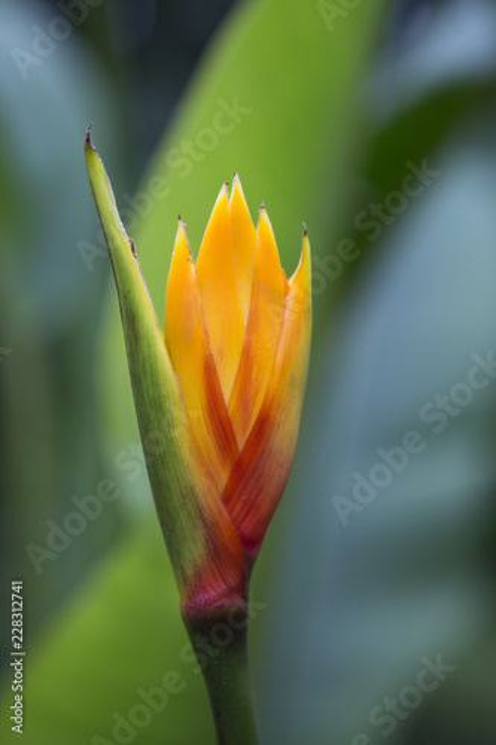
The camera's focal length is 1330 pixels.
1. Quick check: how far is the heliconia flower at (215,386) from the spot at (243,341) (centimeters)?
1.5 cm
2. Report the depth value at the heliconia flower at (215,386). Answer in centimeters.
30.3 cm
3. Is the green leaf-like sheath more distant from the camera than 54 cm?
no
4. How far is it from the green leaf-like sheath at (170,434) over to the spot at (186,455) (centimeters)?
0.6 cm
5. At what distance from the camera does the spot at (186,455) appear (centimeters)?
29.7 cm
6. Depth estimate for the spot at (243,341), please. Answer in centimeters.
31.2 cm
